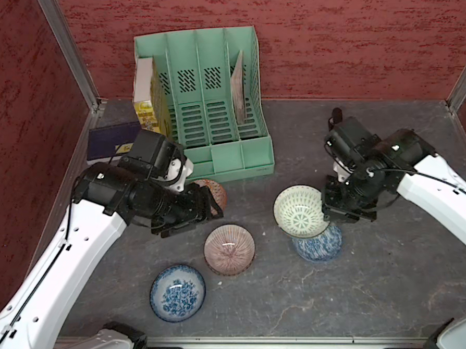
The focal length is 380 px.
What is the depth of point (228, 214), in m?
0.976
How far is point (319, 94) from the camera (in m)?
1.257
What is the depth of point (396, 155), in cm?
52.3
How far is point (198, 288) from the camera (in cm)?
83.1
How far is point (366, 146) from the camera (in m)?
0.595
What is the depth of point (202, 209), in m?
0.641
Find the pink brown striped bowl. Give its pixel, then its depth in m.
(229, 248), 0.889 m
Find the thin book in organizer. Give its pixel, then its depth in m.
(240, 99), 1.125 m
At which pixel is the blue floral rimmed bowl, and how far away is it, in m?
(178, 293), 0.839 m
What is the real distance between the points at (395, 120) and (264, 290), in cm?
67.0
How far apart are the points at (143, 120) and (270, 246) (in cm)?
43.2
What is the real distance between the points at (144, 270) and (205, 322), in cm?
19.0
